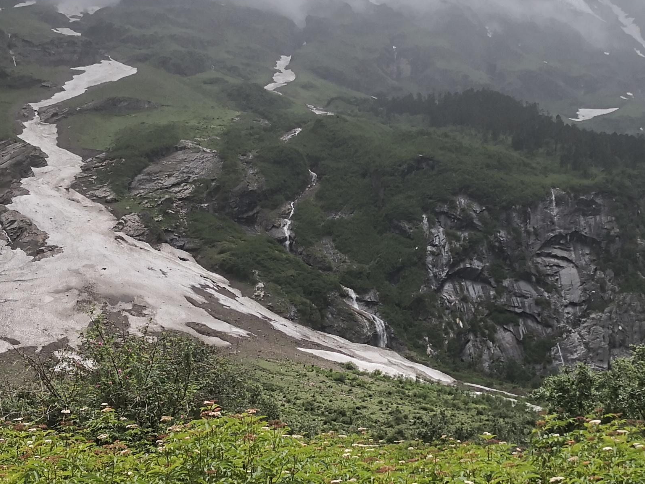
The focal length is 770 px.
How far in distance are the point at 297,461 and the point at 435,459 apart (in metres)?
2.33

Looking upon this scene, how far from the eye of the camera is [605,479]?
35.3 ft

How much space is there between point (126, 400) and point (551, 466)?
17488mm

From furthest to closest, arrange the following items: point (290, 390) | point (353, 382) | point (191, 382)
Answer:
point (353, 382)
point (290, 390)
point (191, 382)

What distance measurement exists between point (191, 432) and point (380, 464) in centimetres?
312

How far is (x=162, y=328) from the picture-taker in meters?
61.8

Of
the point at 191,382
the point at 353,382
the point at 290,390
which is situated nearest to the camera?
the point at 191,382

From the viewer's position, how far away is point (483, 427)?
4446 centimetres

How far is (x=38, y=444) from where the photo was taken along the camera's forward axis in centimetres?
1483

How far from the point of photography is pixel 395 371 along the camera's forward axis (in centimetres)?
7692

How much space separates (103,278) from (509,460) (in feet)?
217

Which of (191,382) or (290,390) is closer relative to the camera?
(191,382)

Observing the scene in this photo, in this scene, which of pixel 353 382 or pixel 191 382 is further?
pixel 353 382

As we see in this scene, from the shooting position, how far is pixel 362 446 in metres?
15.5

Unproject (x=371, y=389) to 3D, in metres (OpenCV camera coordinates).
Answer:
(4.11, 11.91, 60.37)

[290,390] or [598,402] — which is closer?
[598,402]

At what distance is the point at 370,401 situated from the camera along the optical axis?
54488 millimetres

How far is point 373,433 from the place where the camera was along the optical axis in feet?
120

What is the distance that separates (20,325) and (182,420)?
4402 centimetres

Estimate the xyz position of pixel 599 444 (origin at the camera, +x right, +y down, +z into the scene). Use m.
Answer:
(4.78, 3.51, 12.53)

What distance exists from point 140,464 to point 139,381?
14.6m

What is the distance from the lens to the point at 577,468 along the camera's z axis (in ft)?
37.9

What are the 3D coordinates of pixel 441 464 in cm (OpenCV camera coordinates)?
(197, 367, 1220)
